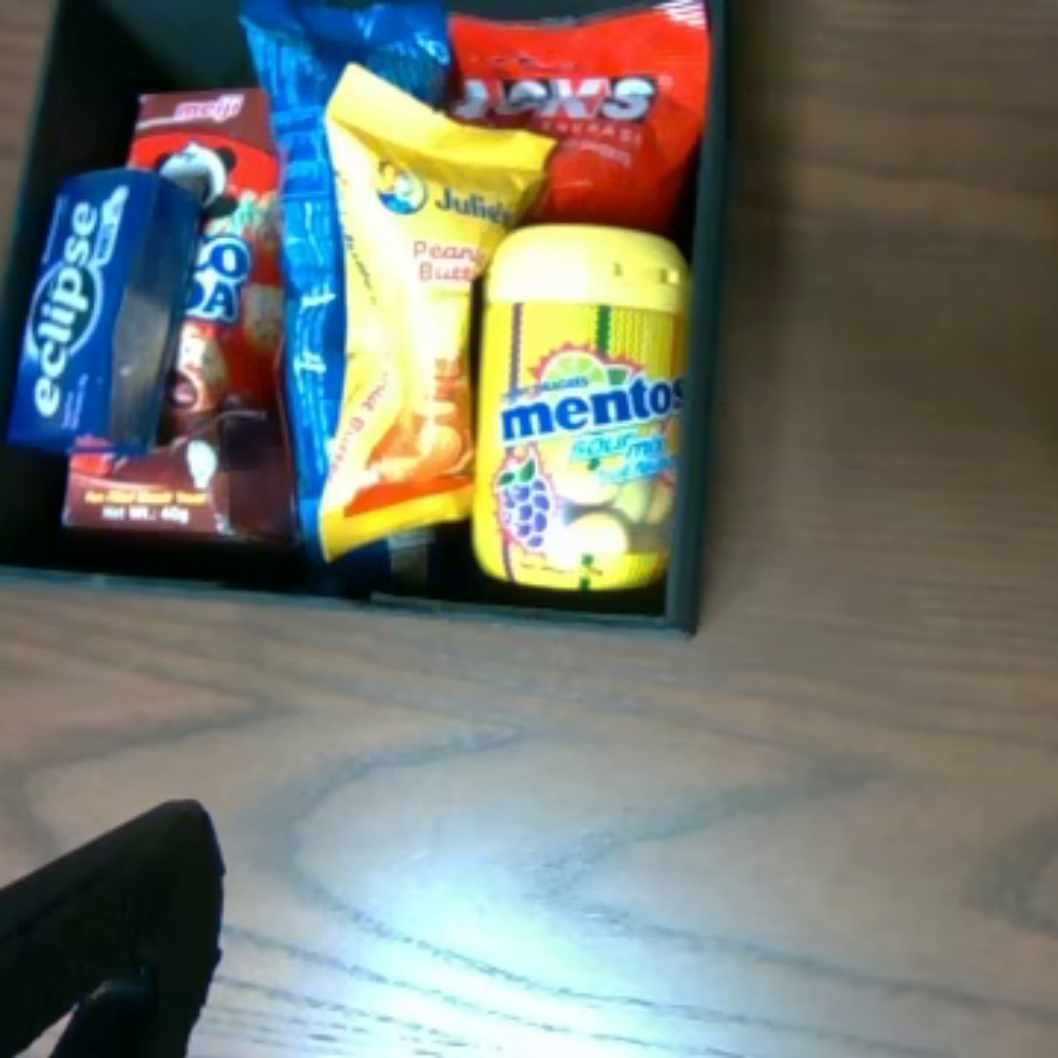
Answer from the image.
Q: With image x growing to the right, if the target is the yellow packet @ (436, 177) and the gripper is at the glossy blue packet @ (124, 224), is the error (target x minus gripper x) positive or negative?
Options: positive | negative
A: positive
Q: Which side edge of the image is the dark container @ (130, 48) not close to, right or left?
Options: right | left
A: right
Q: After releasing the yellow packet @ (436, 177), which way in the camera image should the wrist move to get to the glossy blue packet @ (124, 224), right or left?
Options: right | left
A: left
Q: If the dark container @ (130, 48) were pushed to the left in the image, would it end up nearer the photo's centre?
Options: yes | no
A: no
